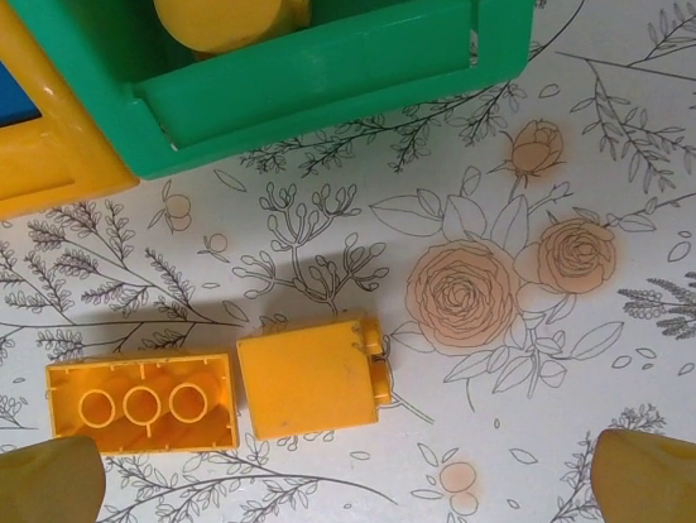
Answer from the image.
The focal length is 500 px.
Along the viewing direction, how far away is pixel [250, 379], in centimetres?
14.8 centimetres

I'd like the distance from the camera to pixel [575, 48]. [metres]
0.170 metres

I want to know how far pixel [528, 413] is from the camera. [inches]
6.8 inches

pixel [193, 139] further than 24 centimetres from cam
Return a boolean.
false

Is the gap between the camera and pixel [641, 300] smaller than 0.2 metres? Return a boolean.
true

